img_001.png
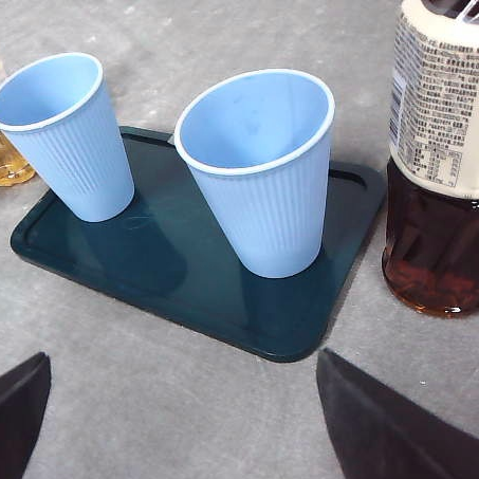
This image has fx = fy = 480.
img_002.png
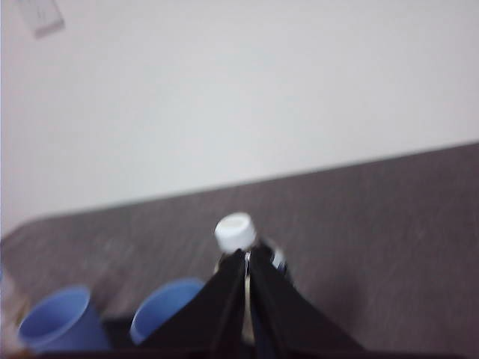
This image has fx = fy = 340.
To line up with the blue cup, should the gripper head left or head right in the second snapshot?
left

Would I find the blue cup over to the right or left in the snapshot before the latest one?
left

